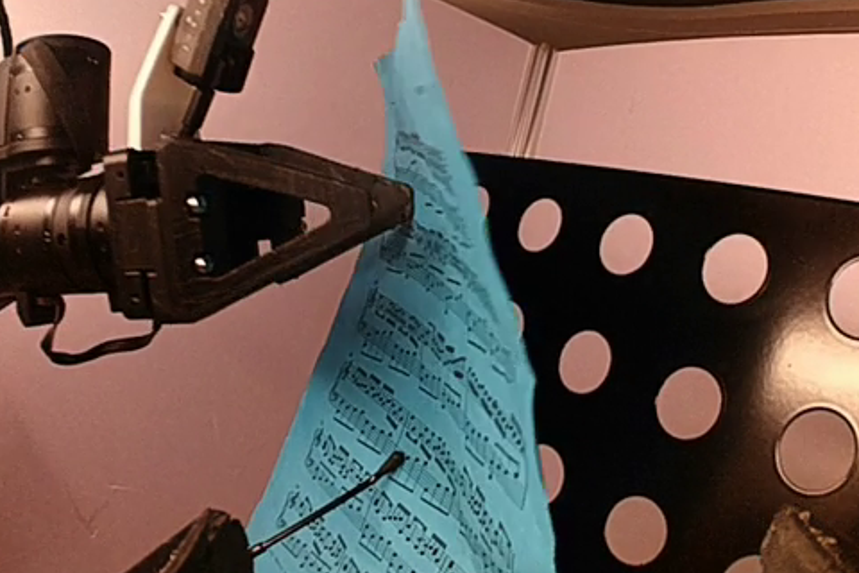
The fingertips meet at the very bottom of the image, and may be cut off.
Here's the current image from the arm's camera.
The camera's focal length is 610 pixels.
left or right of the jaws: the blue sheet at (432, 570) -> left
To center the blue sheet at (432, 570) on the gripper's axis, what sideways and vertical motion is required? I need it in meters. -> 0.027 m to the left and 0.124 m down
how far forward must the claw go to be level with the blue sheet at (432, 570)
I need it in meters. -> 0.080 m
